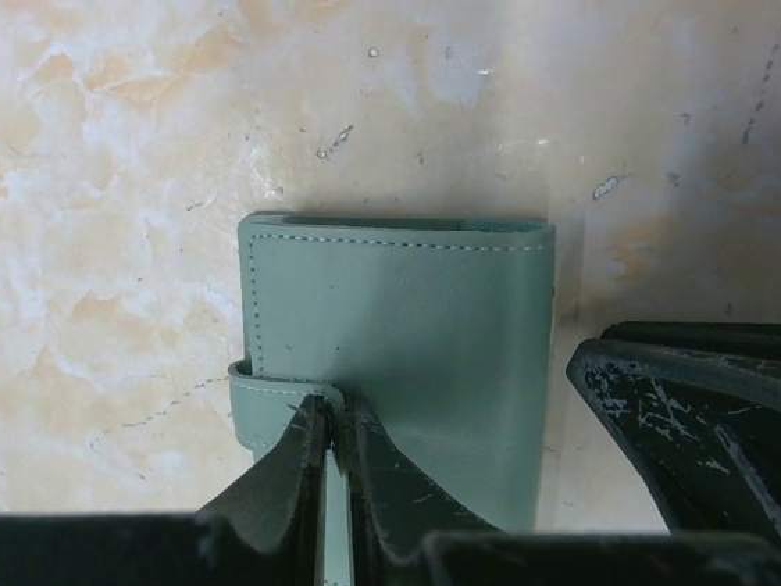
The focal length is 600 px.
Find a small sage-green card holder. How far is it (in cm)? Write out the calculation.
Location: (399, 306)
Endpoints: (245, 359), (545, 377)
Size in pixels = sqrt((545 - 245)**2 + (377 - 359)**2) = 301 px
True size ~ 7.4 cm
Depth = focal length * true size / size in pixels = 600 * 7.4 / 301 = 14.8 cm
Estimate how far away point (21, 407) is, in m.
0.219
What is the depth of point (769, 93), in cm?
11.4
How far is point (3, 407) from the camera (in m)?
0.222
